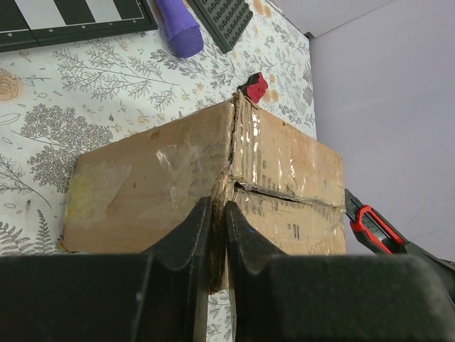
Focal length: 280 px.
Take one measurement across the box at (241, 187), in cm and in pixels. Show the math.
Physical span ≈ 27.0 cm
Edges: (64, 237), (341, 159)
Span in the image = √((341 - 64)² + (237 - 159)²) = 288 px
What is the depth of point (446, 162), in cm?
60.5
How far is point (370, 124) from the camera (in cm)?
71.6
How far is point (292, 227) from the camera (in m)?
0.193
